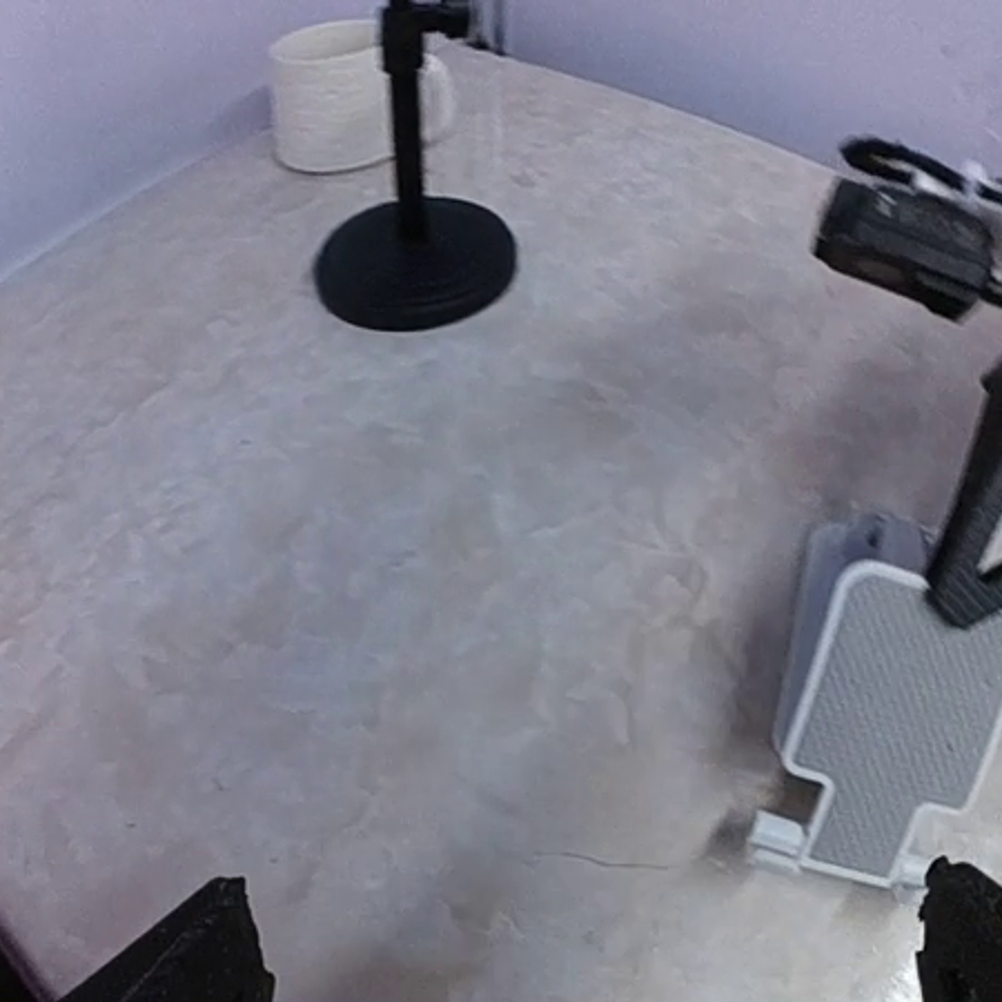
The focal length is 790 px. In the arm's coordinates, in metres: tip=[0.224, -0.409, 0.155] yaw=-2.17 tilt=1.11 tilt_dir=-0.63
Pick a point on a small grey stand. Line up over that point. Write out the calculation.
Small grey stand: pixel (894, 691)
Where the gripper would land: (567, 998)
Offset right in the picture ~ 0.096 m
Offset up in the picture ~ 0.076 m
Picture right, in the arm's axes = (cos(yaw), sin(yaw)) = (cos(-2.17), sin(-2.17)) = (-0.564, -0.826)
Picture up, in the arm's axes = (-sin(yaw), cos(yaw)) = (0.826, -0.564)
Move = offset right * picture right + offset up * picture up = 0.096 * (-0.564, -0.826) + 0.076 * (0.826, -0.564) = (0.009, -0.122) m
New position = tip + move = (0.224, -0.409) + (0.009, -0.122) = (0.233, -0.531) m
Distance to move = sqrt(0.009**2 + (-0.122)**2) = 0.122 m
Lined up before moving (within 0.02 m)? 0.122 >= 0.02, so no
